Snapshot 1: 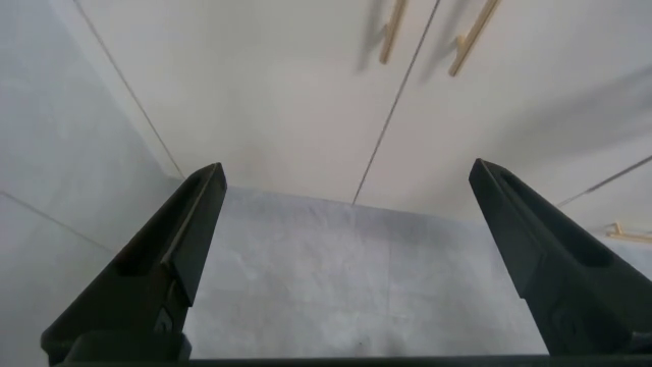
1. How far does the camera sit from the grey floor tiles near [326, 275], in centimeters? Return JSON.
{"answer_cm": 82}
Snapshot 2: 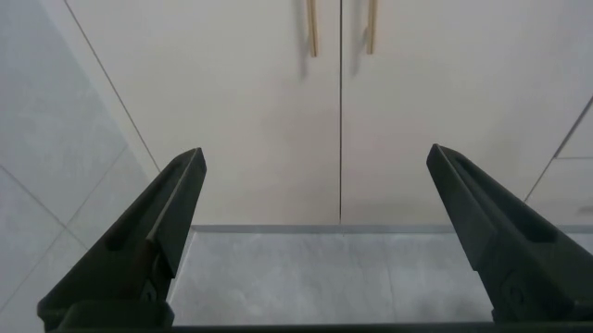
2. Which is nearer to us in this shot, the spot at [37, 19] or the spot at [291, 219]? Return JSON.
{"answer": "spot at [37, 19]"}
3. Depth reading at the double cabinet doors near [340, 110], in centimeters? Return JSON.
{"answer_cm": 52}
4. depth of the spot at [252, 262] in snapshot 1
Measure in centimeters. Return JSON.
{"answer_cm": 82}
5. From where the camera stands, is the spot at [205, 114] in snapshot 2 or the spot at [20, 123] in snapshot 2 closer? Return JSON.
{"answer": "spot at [20, 123] in snapshot 2"}
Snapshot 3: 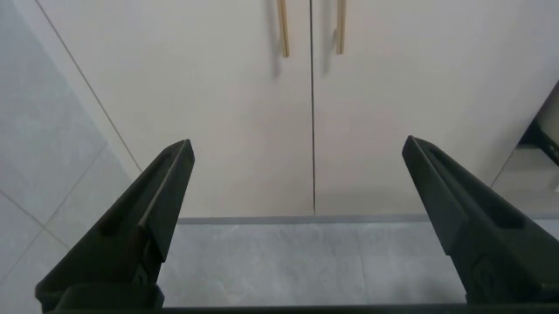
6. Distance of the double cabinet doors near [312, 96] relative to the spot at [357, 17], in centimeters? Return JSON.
{"answer_cm": 14}
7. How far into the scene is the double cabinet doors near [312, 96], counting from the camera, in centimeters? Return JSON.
{"answer_cm": 49}
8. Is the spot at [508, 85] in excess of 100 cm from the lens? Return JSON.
{"answer": false}
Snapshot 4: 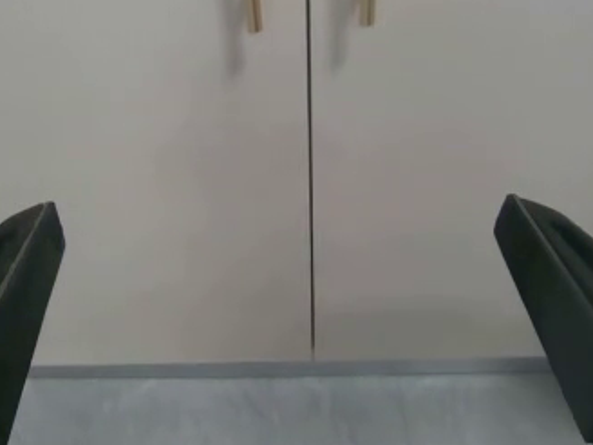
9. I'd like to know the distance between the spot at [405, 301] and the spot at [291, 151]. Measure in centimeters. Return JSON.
{"answer_cm": 24}
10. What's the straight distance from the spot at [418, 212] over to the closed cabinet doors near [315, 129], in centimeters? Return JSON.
{"answer_cm": 14}
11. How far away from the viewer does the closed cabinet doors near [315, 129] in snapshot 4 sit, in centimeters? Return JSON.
{"answer_cm": 51}
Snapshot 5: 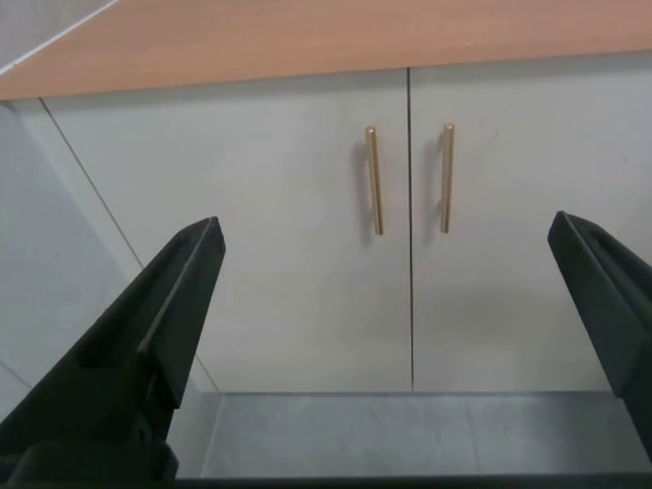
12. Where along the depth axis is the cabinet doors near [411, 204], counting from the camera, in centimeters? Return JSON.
{"answer_cm": 53}
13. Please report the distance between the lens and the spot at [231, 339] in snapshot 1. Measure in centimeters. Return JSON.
{"answer_cm": 73}
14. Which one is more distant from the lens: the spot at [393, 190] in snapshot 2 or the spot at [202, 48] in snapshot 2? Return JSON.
{"answer": "spot at [393, 190] in snapshot 2"}
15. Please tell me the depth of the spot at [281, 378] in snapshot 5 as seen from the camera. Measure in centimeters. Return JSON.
{"answer_cm": 85}
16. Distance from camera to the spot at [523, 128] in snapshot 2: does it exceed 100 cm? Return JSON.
{"answer": false}
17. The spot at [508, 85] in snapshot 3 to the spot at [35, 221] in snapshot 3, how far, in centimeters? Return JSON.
{"answer_cm": 79}
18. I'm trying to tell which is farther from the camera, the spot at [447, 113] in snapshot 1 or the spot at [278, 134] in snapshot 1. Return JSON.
{"answer": "spot at [278, 134] in snapshot 1"}
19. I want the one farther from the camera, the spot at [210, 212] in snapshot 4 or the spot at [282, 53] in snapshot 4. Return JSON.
{"answer": "spot at [210, 212] in snapshot 4"}
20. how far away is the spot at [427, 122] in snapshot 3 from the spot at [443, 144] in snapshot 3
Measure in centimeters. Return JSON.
{"answer_cm": 8}
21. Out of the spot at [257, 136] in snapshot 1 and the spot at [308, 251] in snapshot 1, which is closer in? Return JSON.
{"answer": "spot at [257, 136] in snapshot 1"}
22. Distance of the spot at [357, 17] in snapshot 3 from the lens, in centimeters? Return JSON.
{"answer_cm": 40}
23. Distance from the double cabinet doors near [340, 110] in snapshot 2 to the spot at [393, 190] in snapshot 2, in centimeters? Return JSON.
{"answer_cm": 24}
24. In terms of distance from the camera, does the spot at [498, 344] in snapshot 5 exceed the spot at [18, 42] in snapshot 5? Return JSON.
{"answer": true}
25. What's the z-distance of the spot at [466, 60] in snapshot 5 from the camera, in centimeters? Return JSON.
{"answer_cm": 39}
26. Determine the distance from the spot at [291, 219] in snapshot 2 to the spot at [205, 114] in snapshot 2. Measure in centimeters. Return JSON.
{"answer_cm": 34}
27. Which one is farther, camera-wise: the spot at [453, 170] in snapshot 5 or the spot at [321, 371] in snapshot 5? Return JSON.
{"answer": "spot at [321, 371] in snapshot 5"}
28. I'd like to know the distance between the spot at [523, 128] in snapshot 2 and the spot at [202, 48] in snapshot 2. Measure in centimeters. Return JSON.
{"answer_cm": 56}
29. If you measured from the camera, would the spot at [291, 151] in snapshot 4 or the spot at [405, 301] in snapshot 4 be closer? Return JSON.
{"answer": "spot at [291, 151] in snapshot 4"}
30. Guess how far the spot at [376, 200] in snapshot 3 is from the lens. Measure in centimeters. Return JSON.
{"answer_cm": 69}
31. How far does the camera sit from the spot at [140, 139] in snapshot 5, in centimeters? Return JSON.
{"answer_cm": 49}
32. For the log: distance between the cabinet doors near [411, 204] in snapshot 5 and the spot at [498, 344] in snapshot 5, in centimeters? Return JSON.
{"answer_cm": 35}
